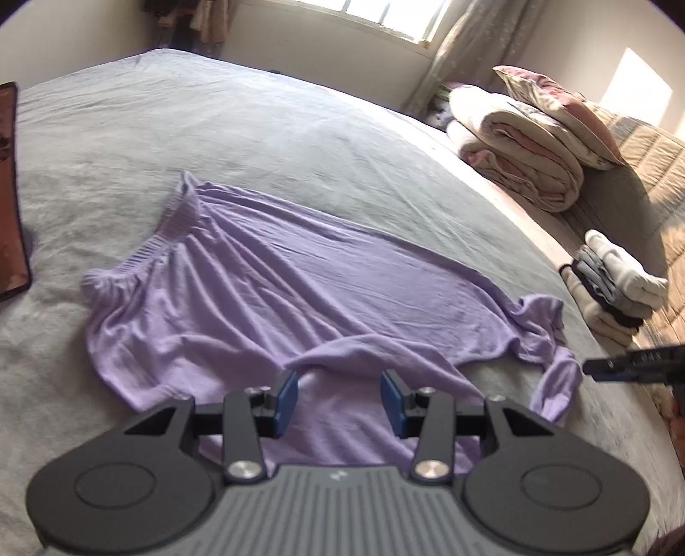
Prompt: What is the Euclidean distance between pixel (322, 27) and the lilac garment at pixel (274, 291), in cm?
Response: 251

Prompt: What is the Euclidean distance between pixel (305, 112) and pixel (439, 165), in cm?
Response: 39

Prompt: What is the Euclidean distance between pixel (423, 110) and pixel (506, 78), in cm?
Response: 99

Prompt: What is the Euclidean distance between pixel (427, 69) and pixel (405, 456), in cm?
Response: 263

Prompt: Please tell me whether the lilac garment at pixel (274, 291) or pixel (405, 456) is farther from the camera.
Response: lilac garment at pixel (274, 291)

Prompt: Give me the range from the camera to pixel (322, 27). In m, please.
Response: 1.73

